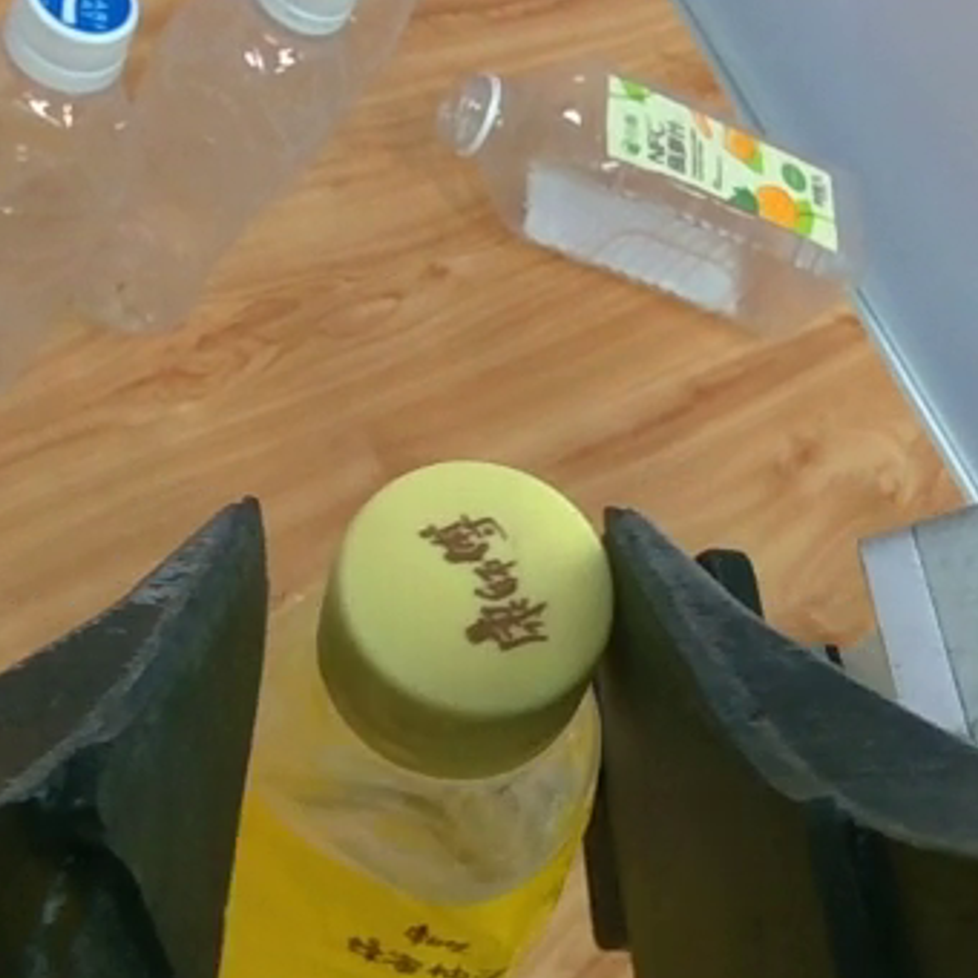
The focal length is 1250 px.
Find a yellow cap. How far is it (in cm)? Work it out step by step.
Pixel: (467, 614)
Opposite edges: (406, 762), (521, 474)
Size in the image = sqrt((521 - 406)^2 + (762 - 474)^2) = 310 px
True size ≈ 3.3 cm
Depth = focal length * true size / size in the image = 1250 * 3.3 / 310 = 13.3 cm
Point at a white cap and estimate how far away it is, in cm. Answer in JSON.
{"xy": [76, 10], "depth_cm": 31.2}
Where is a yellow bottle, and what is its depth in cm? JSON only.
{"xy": [424, 749], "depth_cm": 12.9}
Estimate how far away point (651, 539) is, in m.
0.134
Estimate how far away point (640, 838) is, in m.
0.114
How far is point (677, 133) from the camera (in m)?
0.601
